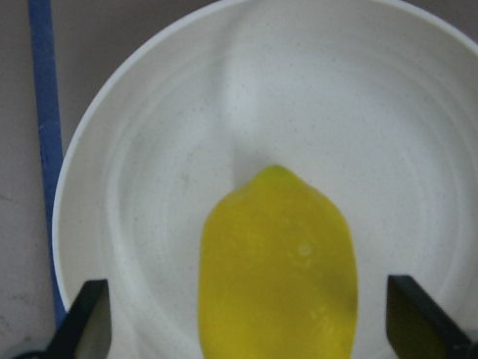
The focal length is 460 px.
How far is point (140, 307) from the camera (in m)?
0.206
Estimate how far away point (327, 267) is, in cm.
14.5
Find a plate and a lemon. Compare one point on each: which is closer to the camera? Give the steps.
Plate: pixel (345, 86), depth ≈ 19.2 cm
Lemon: pixel (278, 273), depth ≈ 14.4 cm
Comparison: 14.4 < 19.2
Answer: lemon
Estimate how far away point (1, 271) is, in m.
0.216
